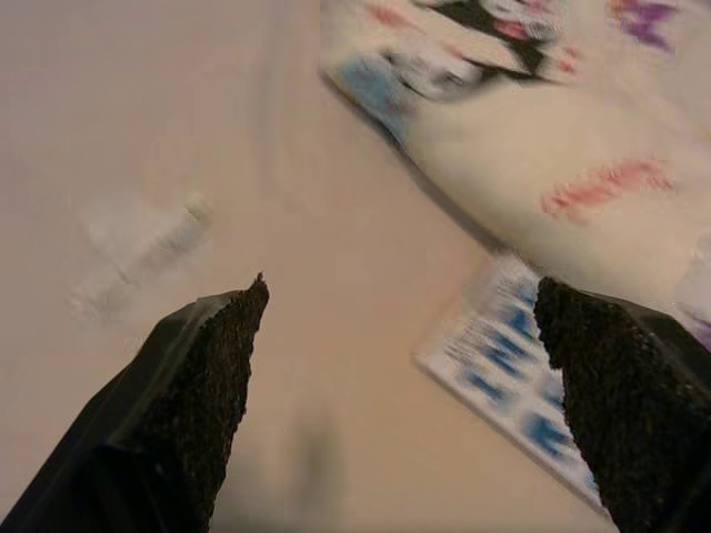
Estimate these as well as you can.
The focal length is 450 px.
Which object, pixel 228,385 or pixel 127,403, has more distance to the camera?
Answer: Pixel 228,385.
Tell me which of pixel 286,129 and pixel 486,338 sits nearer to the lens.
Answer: Pixel 486,338.
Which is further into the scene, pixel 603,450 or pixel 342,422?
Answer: Pixel 342,422.
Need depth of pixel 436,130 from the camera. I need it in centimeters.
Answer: 46.0 centimeters.
